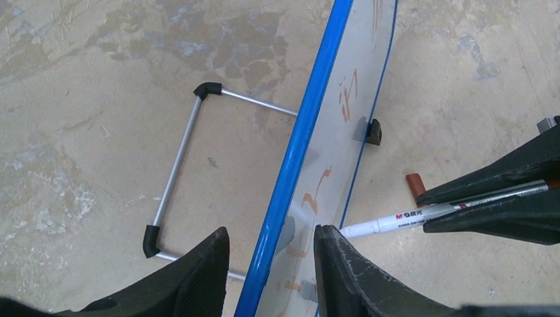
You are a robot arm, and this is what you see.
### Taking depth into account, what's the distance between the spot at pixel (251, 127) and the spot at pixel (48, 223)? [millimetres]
around 180 mm

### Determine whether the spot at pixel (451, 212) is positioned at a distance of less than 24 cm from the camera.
yes

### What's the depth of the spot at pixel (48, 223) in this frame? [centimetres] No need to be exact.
around 29 cm

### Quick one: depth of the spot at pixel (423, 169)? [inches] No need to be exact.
around 14 in

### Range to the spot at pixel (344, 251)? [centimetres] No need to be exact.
around 11 cm

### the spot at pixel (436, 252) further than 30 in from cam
no

